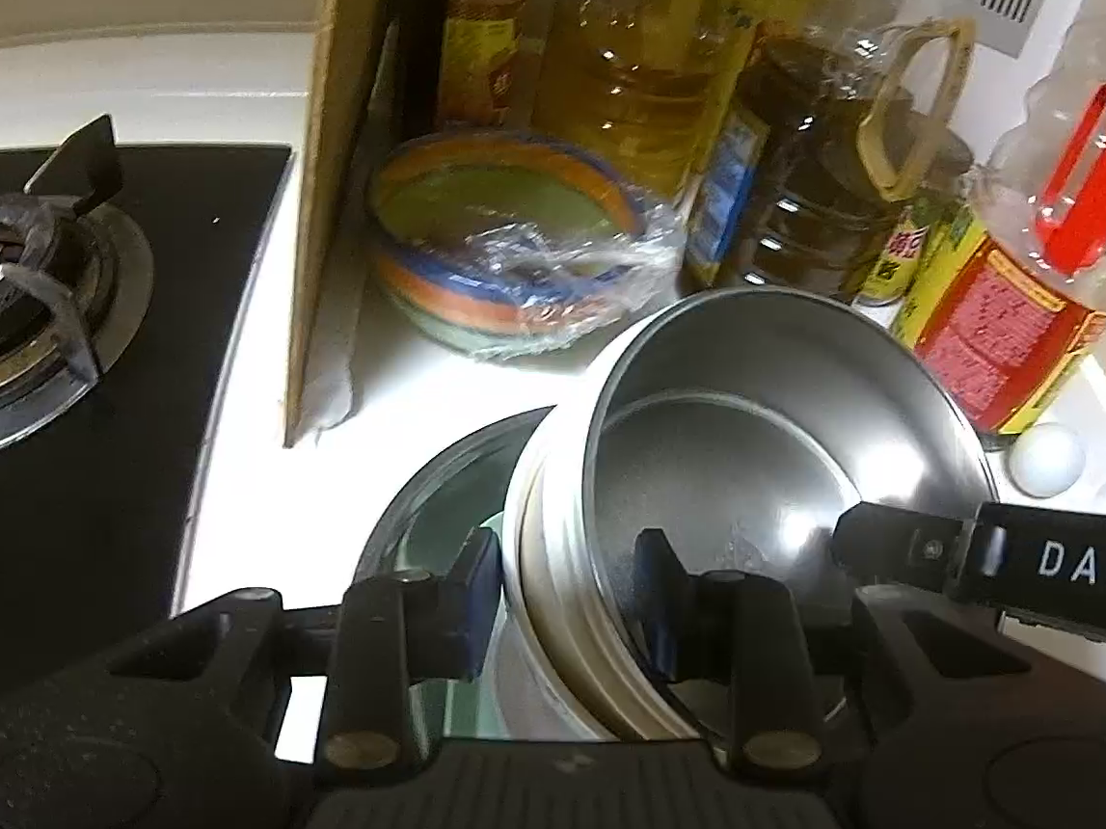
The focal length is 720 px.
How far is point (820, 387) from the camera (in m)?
0.18
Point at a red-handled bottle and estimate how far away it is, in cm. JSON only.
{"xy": [1070, 212], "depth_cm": 27.6}
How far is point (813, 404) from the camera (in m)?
0.19
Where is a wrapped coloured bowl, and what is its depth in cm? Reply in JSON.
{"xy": [508, 241], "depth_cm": 29.3}
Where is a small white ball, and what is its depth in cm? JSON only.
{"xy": [1046, 462], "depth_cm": 34.4}
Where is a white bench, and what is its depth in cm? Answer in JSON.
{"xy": [254, 357], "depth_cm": 33.0}
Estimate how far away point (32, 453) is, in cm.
25.9
